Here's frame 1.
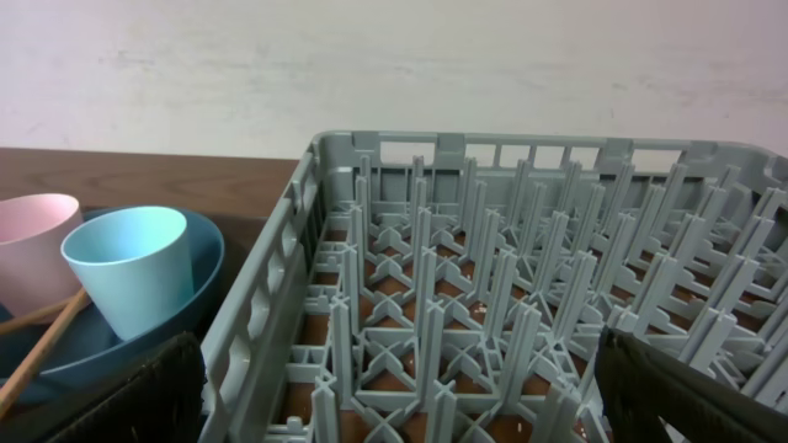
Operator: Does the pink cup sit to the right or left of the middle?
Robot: Left
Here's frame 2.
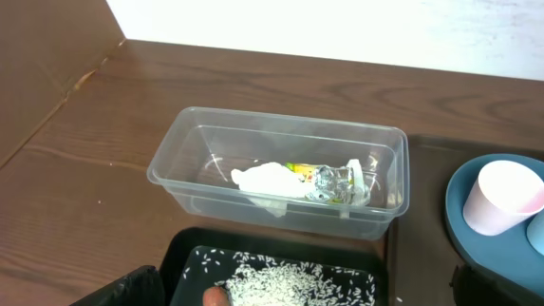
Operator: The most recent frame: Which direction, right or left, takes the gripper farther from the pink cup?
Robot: Left
